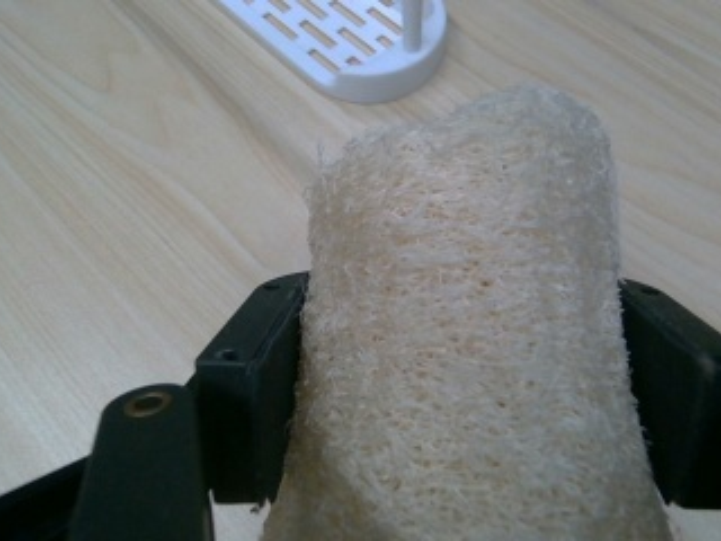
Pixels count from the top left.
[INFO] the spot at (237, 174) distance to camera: 20 centimetres.
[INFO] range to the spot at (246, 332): 8 centimetres.
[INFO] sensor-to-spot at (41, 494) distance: 7 centimetres.
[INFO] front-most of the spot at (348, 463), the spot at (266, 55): The spot at (348, 463).
